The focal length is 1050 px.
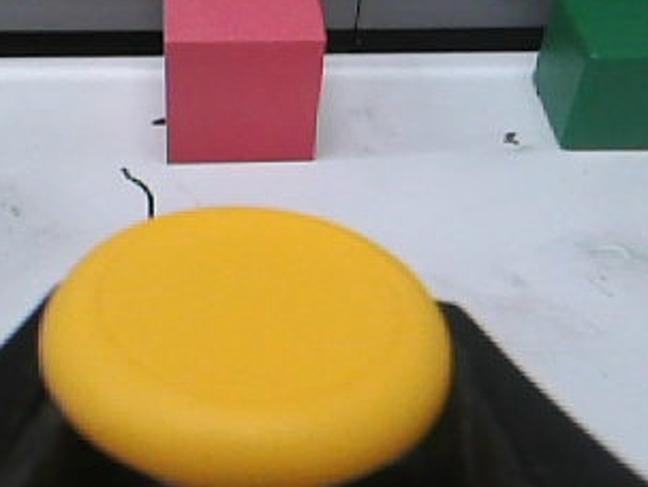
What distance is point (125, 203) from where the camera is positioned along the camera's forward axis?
1.302ft

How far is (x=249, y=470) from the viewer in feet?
0.288

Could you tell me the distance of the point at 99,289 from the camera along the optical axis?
0.335 ft

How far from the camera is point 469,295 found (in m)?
0.381

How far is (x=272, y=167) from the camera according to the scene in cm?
41.7

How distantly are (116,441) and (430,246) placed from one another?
31.1 centimetres

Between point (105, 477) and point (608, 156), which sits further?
point (608, 156)

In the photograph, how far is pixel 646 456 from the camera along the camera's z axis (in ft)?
1.125

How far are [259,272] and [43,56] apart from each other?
0.384 meters

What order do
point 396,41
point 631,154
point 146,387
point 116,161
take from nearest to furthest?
point 146,387 < point 116,161 < point 631,154 < point 396,41

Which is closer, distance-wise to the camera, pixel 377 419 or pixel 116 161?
pixel 377 419

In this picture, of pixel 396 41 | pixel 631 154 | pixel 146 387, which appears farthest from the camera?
pixel 396 41

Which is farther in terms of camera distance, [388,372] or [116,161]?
[116,161]

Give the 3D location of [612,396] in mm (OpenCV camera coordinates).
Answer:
(94, 49, 357)

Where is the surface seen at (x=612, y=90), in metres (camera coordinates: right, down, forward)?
(0.114, -0.060, 0.417)

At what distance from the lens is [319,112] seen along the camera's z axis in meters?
0.442

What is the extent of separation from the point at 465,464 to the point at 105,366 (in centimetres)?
3.3

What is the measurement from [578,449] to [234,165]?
336 millimetres

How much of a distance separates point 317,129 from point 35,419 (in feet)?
1.072

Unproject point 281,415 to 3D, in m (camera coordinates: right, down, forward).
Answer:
(-0.004, 0.014, 0.090)

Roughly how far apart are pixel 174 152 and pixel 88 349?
319 mm

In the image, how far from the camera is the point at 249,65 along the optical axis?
1.248ft

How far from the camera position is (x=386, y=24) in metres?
0.469
